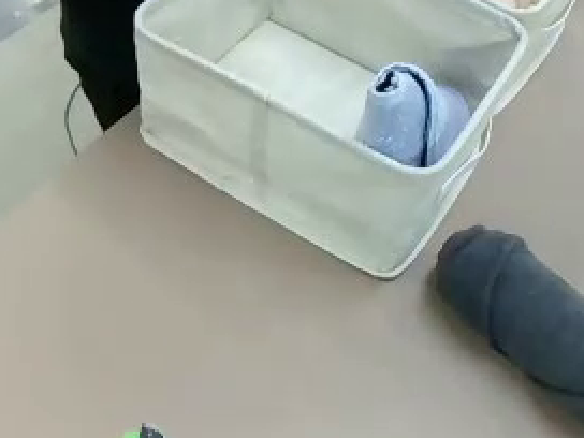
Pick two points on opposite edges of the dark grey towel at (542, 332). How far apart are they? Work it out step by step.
True span: about 7.4 cm
Edge pixels: (516, 364), (577, 292)
Apparent span = sqrt((577 - 516)^2 + (364 - 292)^2) = 94 px
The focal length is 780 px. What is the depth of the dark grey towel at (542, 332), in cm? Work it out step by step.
Distance = focal length * true span / apparent span = 780 * 7.4 / 94 = 61.4 cm
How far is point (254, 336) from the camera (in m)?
0.611
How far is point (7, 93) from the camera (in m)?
1.849
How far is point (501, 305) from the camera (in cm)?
58.2
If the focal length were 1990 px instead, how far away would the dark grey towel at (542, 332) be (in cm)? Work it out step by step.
Distance = focal length * true span / apparent span = 1990 * 7.4 / 94 = 156.7 cm
